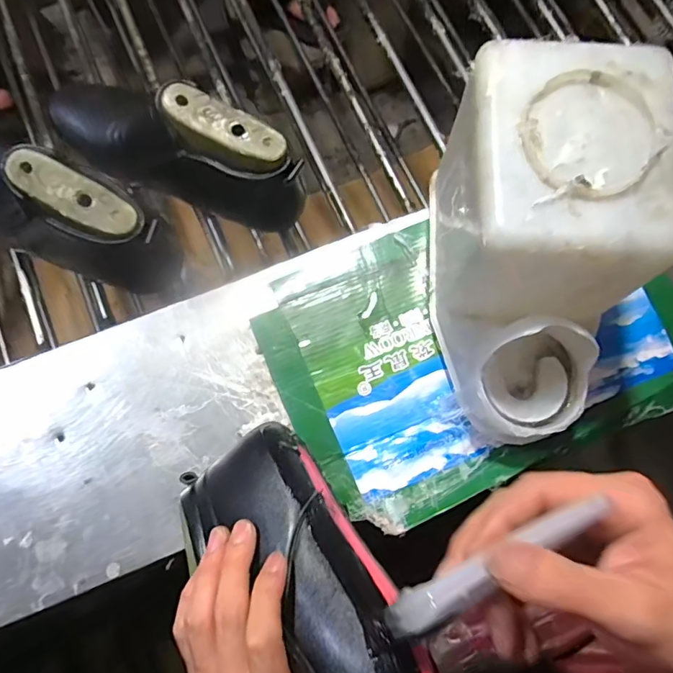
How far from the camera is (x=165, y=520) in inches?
16.45

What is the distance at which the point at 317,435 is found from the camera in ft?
1.402

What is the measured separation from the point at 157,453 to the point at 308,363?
6.00 inches

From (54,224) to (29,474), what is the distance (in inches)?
8.41

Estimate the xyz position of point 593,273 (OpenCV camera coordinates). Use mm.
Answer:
(166, -40, 319)

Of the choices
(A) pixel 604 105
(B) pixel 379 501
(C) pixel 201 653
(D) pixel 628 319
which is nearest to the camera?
(C) pixel 201 653

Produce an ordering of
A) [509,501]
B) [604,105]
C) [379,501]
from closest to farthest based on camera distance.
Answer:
[509,501] → [604,105] → [379,501]

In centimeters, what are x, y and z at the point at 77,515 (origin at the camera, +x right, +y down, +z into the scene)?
(-21.9, 15.3, 41.9)

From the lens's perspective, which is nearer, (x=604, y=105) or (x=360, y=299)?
(x=604, y=105)

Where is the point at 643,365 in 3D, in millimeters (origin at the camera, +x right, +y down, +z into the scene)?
(281, 27, 443)

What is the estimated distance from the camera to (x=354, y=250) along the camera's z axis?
1.554 feet

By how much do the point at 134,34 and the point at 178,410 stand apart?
0.478m

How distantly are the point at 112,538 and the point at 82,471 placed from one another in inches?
2.54

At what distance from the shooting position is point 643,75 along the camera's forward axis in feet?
1.075

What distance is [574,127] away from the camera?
32.1 centimetres

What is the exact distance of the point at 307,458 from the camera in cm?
38.6

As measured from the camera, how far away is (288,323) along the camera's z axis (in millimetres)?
450

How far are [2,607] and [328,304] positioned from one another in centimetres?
37.1

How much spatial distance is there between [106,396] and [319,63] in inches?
45.99

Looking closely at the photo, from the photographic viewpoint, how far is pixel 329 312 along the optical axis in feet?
1.499

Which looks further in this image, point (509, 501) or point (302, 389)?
point (302, 389)

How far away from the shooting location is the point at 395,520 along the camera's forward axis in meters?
0.389

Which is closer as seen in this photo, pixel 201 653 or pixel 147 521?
pixel 201 653
